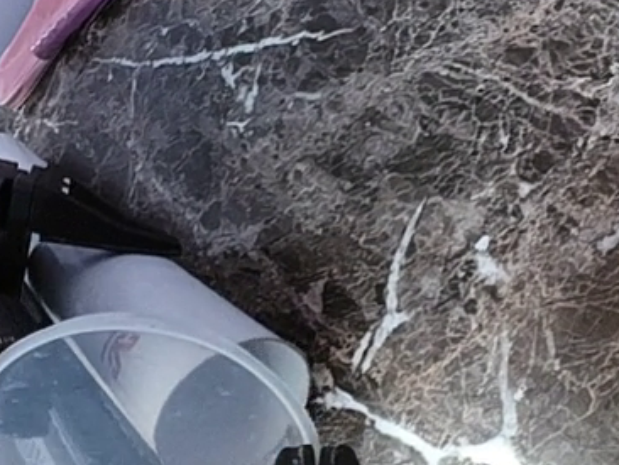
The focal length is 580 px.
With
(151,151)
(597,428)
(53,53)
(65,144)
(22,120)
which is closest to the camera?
(597,428)

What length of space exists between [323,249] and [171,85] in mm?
175

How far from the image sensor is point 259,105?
29.6 cm

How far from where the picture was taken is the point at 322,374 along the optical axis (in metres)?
0.24

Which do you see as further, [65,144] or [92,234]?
[65,144]

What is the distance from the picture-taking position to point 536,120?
0.641ft

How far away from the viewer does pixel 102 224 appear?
0.25 metres

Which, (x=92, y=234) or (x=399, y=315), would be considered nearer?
(x=399, y=315)

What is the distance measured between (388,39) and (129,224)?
0.14m

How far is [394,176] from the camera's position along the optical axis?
23.3 cm

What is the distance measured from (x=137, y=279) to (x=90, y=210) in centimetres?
3.9

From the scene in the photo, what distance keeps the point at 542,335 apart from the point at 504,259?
30mm

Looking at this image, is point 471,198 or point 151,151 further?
point 151,151

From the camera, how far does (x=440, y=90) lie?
22.5 centimetres

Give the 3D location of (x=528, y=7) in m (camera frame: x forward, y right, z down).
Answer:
(0.204, 0.086, -0.087)

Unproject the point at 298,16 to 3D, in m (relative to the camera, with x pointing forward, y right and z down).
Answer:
(0.290, -0.006, -0.113)

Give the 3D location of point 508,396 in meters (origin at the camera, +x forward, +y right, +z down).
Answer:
(0.185, 0.067, 0.057)

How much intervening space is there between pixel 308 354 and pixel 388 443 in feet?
0.18

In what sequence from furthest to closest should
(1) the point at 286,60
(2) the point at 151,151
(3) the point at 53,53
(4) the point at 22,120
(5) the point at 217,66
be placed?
(4) the point at 22,120 → (3) the point at 53,53 → (2) the point at 151,151 → (5) the point at 217,66 → (1) the point at 286,60

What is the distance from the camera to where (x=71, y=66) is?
482 mm

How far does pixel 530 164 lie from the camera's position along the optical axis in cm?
19.5

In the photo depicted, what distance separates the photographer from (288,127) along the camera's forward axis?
0.915 ft
